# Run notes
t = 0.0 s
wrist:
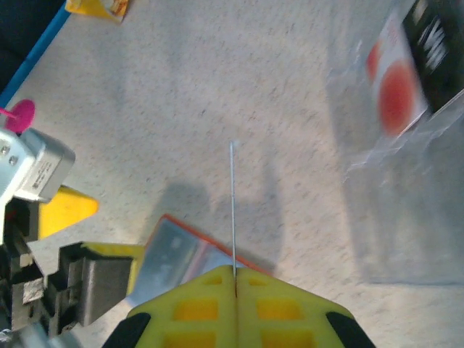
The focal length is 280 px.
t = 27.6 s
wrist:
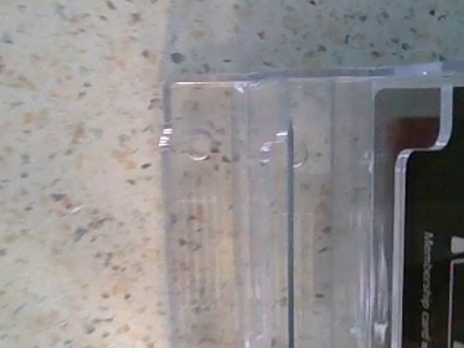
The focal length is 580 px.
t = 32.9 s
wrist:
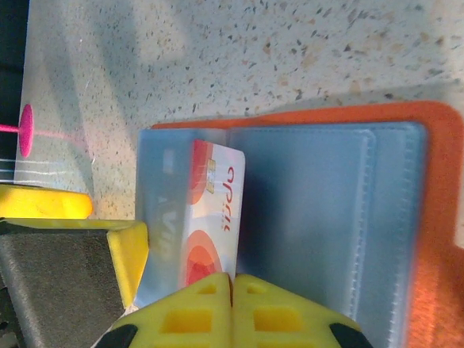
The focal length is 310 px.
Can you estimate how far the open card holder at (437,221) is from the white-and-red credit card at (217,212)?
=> 6 centimeters
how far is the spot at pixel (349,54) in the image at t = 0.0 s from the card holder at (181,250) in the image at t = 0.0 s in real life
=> 26 centimeters
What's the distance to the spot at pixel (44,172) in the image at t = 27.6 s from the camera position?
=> 17 centimeters
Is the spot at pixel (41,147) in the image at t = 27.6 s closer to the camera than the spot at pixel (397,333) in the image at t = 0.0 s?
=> yes
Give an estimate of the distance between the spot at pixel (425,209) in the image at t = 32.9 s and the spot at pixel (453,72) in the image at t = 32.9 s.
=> 3 centimeters
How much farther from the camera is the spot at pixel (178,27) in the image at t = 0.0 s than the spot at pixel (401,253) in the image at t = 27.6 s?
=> 29 centimeters
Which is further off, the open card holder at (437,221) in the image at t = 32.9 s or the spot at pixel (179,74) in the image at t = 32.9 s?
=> the spot at pixel (179,74) in the image at t = 32.9 s
